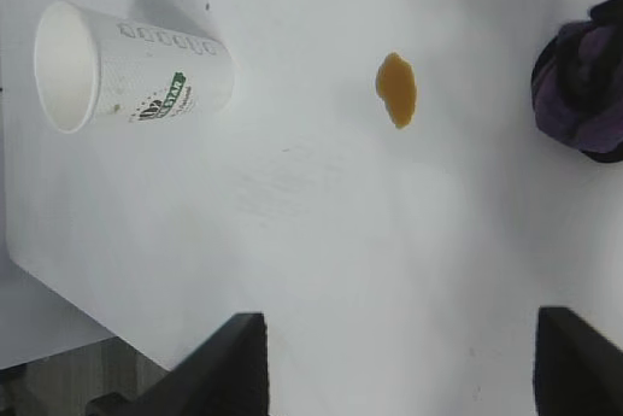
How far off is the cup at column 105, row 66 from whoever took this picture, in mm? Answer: 348
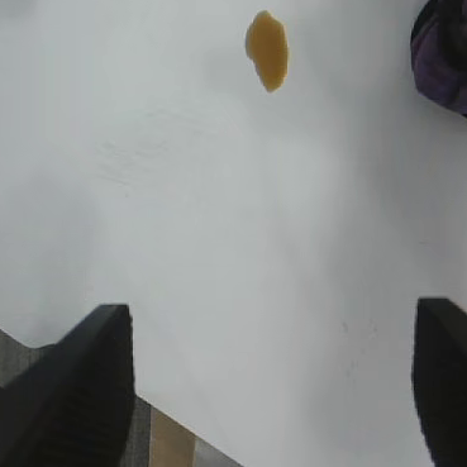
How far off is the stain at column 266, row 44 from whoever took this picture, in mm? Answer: 374
